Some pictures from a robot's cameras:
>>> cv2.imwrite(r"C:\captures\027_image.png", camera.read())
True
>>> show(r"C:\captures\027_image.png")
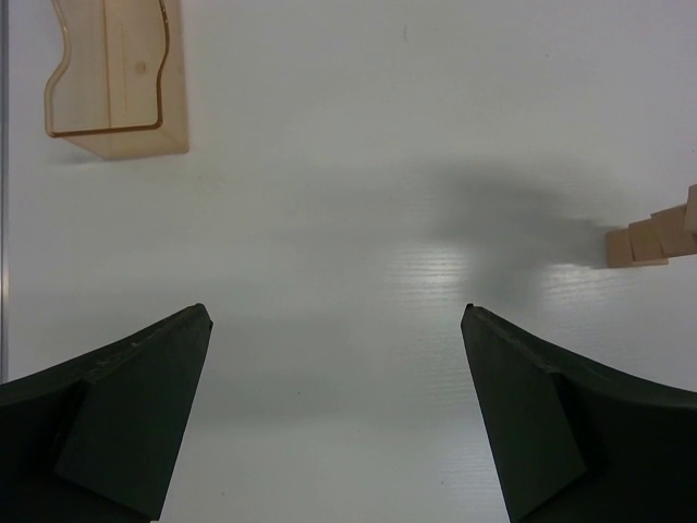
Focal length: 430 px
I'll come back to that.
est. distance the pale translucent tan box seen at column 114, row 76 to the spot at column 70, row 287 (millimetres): 179
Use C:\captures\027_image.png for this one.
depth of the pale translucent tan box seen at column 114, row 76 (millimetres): 356
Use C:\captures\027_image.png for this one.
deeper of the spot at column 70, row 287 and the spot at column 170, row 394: spot at column 70, row 287
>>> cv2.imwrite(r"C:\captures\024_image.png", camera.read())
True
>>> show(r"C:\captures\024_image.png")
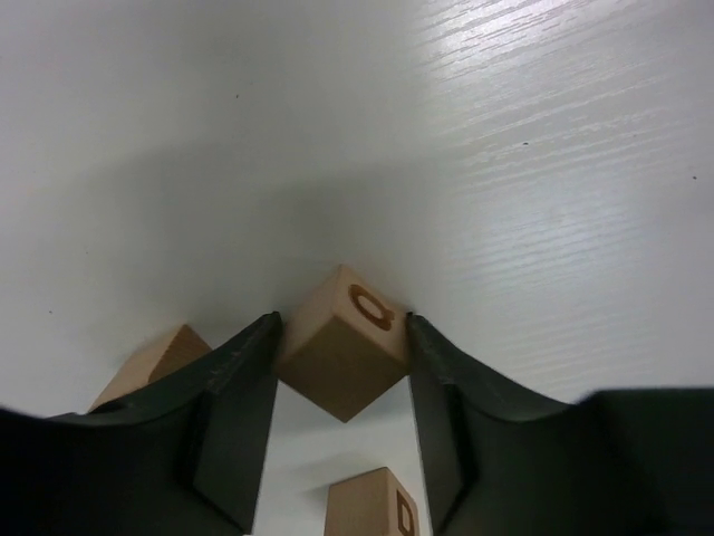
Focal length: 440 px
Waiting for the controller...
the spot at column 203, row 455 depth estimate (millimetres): 75
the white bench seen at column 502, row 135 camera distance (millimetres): 121
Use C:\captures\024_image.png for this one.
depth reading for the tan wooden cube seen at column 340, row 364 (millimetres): 121
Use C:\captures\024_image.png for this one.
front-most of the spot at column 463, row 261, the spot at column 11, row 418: spot at column 11, row 418
